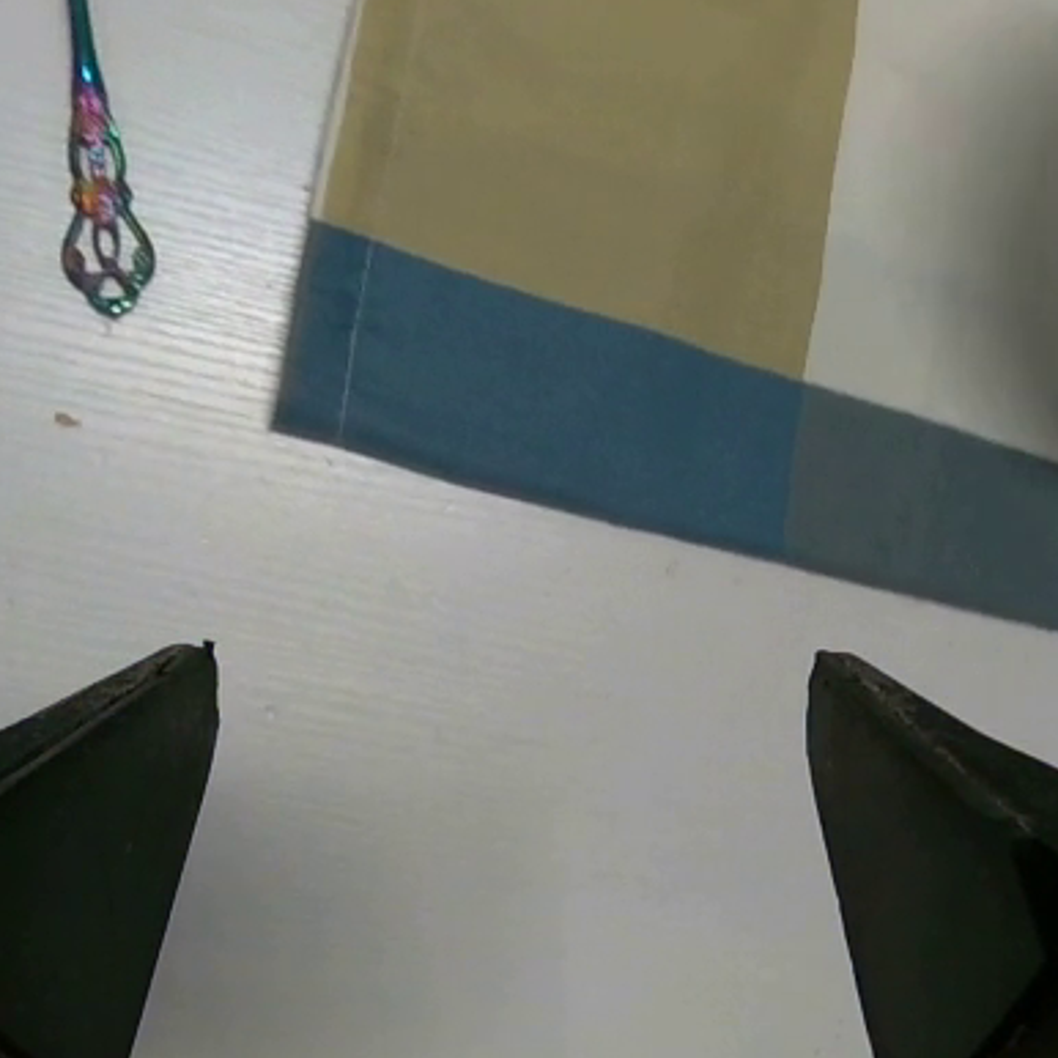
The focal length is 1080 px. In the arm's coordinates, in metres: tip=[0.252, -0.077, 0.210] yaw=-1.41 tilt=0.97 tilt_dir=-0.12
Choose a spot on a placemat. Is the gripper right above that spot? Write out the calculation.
Placemat: pixel (804, 226)
Spot straight below the gripper: (292, 625)
Error right in the picture ≈ 0.179 m
Error up in the picture ≈ 0.143 m
Picture right, in the arm's axes = (cos(yaw), sin(yaw)) = (cos(-1.41), sin(-1.41)) = (0.160, -0.987)
Picture up, in the arm's axes = (-sin(yaw), cos(yaw)) = (0.987, 0.160)
Move = error right × picture right + error up × picture up = 0.179 × (0.160, -0.987) + 0.143 × (0.987, 0.160) = (0.170, -0.154) m
Target = tip + move = (0.252, -0.077) + (0.170, -0.154) = (0.422, -0.231) m
Length of the move = √(0.170² + (-0.154)²) = 0.229 m
Lined up (within 0.02 m)? 0.229 ≥ 0.02, so no
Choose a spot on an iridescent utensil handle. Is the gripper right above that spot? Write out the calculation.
Iridescent utensil handle: pixel (105, 256)
Spot straight below the gripper: (292, 625)
Error right in the picture ≈ -0.056 m
Error up in the picture ≈ 0.109 m
Picture right, in the arm's axes = (cos(yaw), sin(yaw)) = (cos(-1.41), sin(-1.41)) = (0.160, -0.987)
Picture up, in the arm's axes = (-sin(yaw), cos(yaw)) = (0.987, 0.160)
Move = error right × picture right + error up × picture up = -0.056 × (0.160, -0.987) + 0.109 × (0.987, 0.160) = (0.099, 0.073) m
Target = tip + move = (0.252, -0.077) + (0.099, 0.073) = (0.351, -0.004) m
Length of the move = √(0.099² + 0.073²) = 0.123 m
Lined up (within 0.02 m)? 0.123 ≥ 0.02, so no
